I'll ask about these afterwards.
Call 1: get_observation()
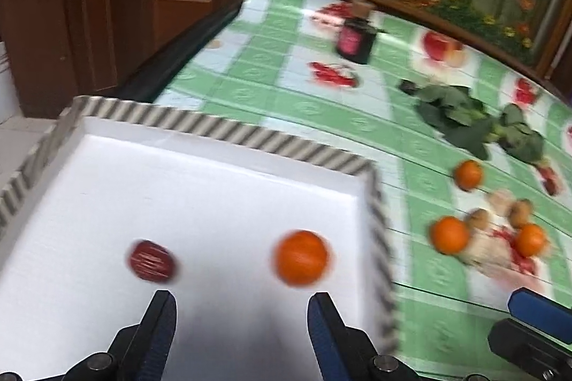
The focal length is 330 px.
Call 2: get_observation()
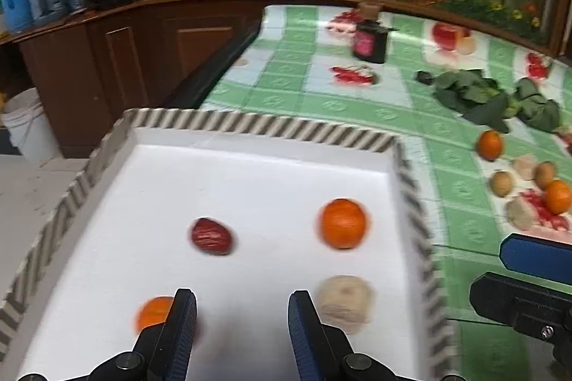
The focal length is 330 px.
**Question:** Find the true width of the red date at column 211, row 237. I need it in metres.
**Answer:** roughly 0.021 meters

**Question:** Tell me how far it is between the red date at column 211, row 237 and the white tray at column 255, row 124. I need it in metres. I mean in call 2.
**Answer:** They're about 0.107 meters apart.

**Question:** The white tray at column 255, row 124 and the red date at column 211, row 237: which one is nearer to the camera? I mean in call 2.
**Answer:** The red date, I think.

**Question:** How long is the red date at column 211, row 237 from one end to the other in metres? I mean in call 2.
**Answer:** 0.030 meters, roughly.

